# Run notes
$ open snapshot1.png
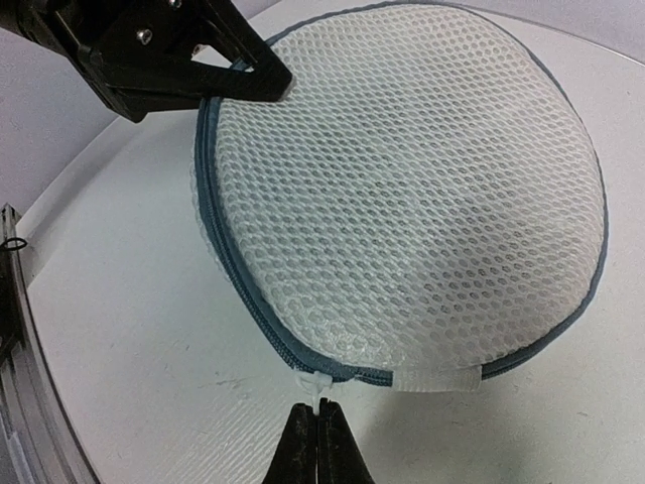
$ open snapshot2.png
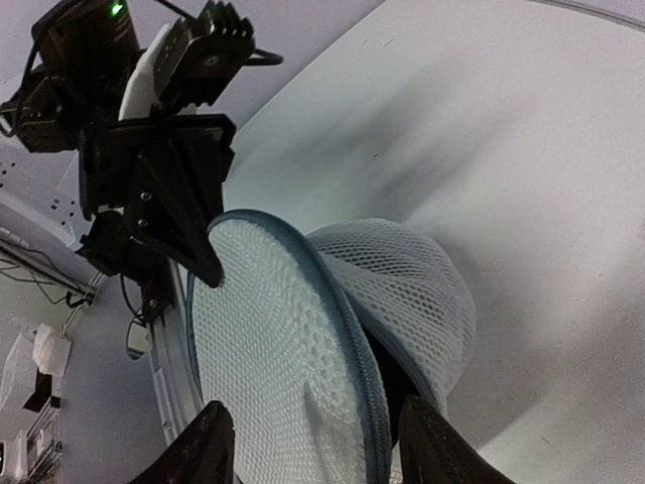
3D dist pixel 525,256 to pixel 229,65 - 254 millimetres
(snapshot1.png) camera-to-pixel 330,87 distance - 139 millimetres
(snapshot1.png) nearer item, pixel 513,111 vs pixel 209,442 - Pixel 513,111
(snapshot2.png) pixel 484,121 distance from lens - 330 millimetres
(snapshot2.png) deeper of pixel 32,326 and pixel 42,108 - Pixel 32,326
